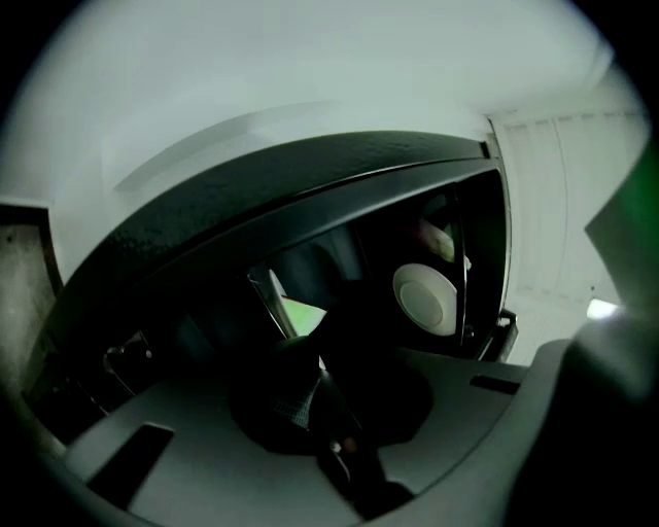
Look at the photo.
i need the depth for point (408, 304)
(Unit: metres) That's 0.269 metres.
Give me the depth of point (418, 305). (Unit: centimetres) Roughly 24.9 centimetres from the viewpoint.
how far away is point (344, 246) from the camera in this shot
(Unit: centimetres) Approximately 40.2 centimetres.
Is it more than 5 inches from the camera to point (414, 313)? Yes.
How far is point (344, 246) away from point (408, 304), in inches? About 8.2 inches apart.
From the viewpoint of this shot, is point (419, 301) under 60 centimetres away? Yes.
